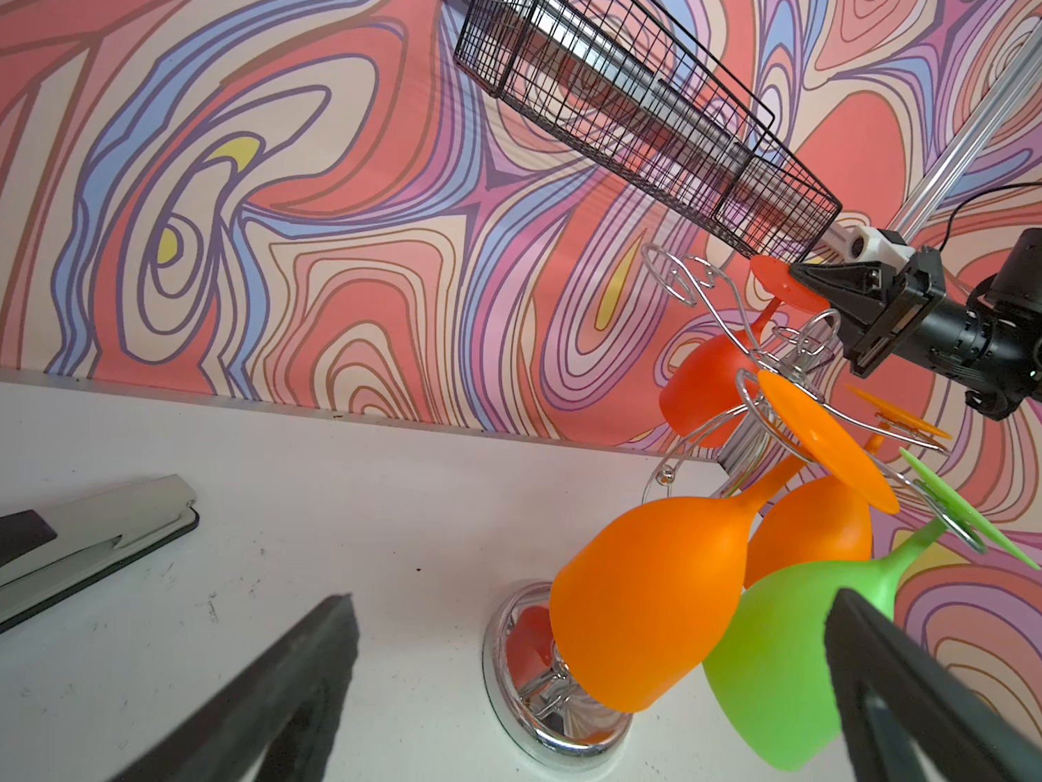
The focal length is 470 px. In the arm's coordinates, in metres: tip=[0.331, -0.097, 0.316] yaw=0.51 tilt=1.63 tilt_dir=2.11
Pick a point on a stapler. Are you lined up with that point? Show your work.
Stapler: at (58, 549)
Where the gripper would land, going straight down: below the picture
Gap right in the picture: about -0.217 m
Gap up in the picture: about 0.156 m
Picture right, in the arm's axes = (cos(yaw), sin(yaw)) = (cos(0.51), sin(0.51)) = (0.873, 0.488)
Picture up, in the arm's axes = (-sin(yaw), cos(yaw)) = (-0.488, 0.873)
Move = gap right * picture right + gap up * picture up = -0.217 * (0.873, 0.488) + 0.156 * (-0.488, 0.873) = (-0.266, 0.030) m
Goal = tip + move = (0.331, -0.097) + (-0.266, 0.030) = (0.065, -0.067) m
Distance to move = sqrt((-0.266)^2 + 0.030^2) = 0.268 m
Lined up (within 0.02 m)? 0.268 >= 0.02, so no
